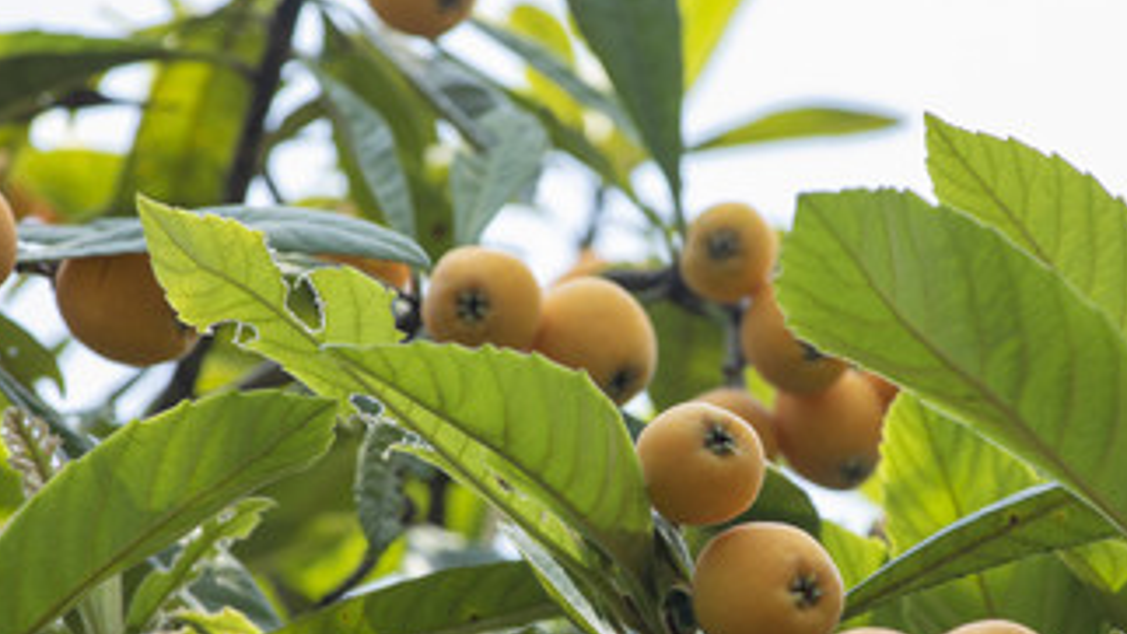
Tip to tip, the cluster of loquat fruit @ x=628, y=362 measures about 14 cm.
